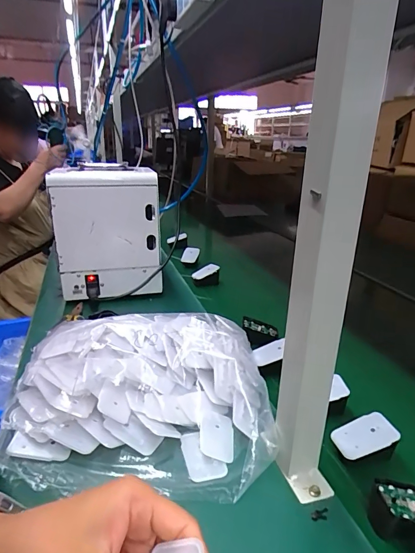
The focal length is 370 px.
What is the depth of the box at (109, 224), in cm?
81.3
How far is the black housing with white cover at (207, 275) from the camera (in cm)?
93.8
